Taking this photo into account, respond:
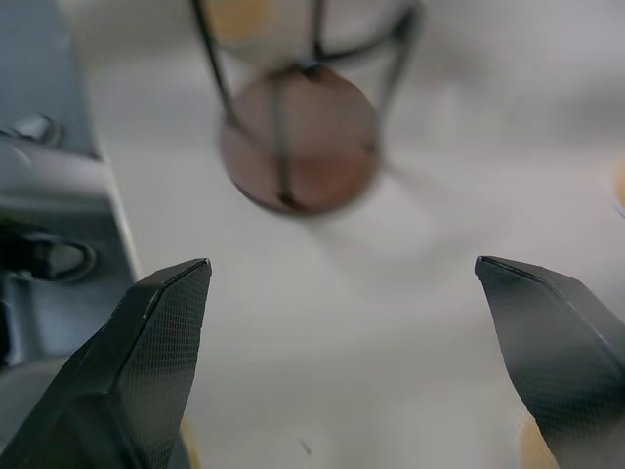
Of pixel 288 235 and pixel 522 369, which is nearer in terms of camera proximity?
pixel 522 369

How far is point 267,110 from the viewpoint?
0.260 m

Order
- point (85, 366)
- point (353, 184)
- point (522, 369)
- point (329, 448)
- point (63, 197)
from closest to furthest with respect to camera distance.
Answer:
1. point (85, 366)
2. point (522, 369)
3. point (329, 448)
4. point (353, 184)
5. point (63, 197)

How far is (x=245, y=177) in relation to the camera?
247 millimetres

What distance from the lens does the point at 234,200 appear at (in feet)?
0.815

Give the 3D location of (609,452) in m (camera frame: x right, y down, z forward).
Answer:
(0.048, 0.034, 0.061)

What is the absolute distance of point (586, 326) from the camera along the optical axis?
65 mm

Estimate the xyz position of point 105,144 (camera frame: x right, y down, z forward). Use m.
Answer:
(-0.136, -0.061, 0.256)

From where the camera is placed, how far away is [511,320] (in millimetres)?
86

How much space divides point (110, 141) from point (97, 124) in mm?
17

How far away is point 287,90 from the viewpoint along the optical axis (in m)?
0.265

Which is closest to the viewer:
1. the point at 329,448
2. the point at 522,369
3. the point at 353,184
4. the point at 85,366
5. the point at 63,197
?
the point at 85,366

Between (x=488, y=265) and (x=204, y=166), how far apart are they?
201 mm

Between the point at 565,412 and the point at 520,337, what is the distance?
1.6 cm

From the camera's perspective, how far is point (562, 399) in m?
0.070

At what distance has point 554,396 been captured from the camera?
0.237 ft

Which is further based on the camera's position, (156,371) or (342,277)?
(342,277)

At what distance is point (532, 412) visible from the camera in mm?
78

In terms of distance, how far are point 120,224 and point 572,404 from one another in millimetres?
244

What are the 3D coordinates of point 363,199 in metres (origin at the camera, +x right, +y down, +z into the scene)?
(0.036, -0.023, 0.252)

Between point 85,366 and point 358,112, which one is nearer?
point 85,366

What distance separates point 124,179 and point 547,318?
24.7 centimetres

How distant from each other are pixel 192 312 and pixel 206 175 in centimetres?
17.6
